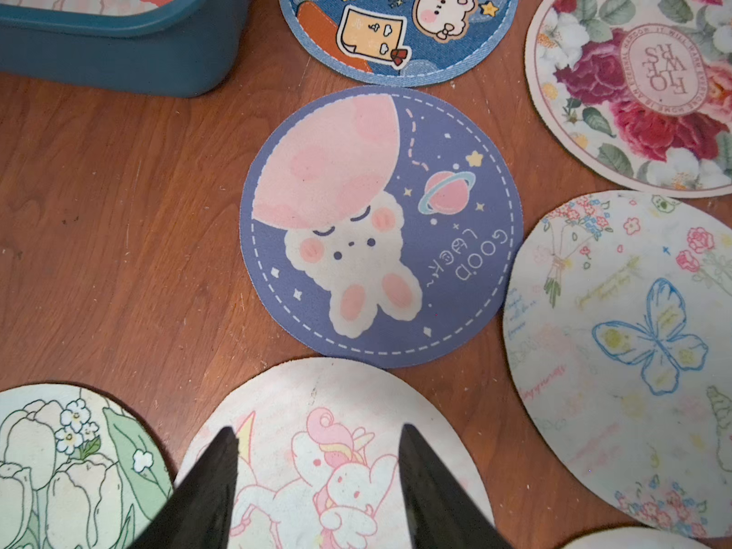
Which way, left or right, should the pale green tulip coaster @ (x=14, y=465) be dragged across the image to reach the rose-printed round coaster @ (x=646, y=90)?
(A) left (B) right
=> B
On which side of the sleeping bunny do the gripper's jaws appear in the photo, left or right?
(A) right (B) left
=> B
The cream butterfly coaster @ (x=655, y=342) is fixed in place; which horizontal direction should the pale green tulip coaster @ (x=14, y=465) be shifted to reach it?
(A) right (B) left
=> A
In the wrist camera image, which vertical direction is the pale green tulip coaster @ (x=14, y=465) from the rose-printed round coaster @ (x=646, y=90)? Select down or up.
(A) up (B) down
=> B
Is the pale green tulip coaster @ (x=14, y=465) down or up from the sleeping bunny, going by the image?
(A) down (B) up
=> A
